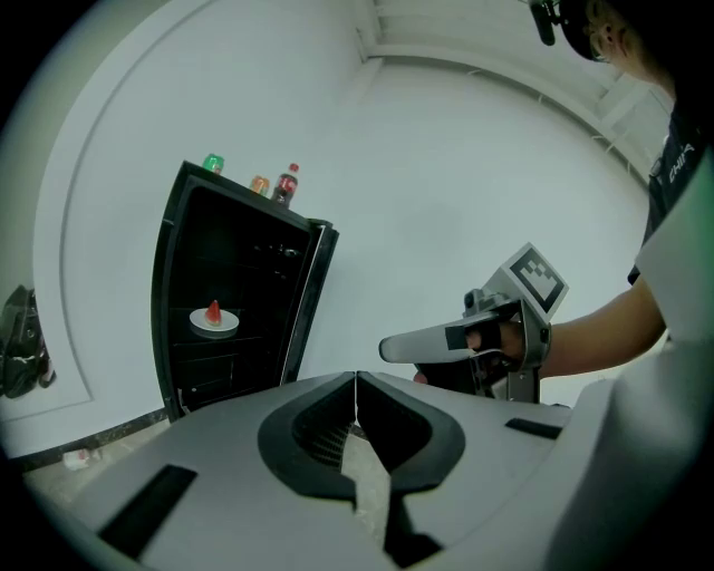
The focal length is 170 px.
**Question:** What is the distance between the camera and the plate @ 229,325 in cm? Digits only.
**Answer:** 45.6

**Question:** Camera distance of the surface at 415,388 in cm? Digits only.
**Answer:** 7.4

**Question:** Could you work out the distance between the surface at 465,225 and the plate @ 229,325 in cm? Digits only.
**Answer:** 106.2

**Question:** What's the z-distance of the surface at 347,196 from the camera in cm? Digits only.
**Answer:** 86.3

**Question:** Estimate the real-world distance between the surface at 415,388 and the surface at 350,358. Report lengths in cm. Digits only.
**Answer:** 87.7

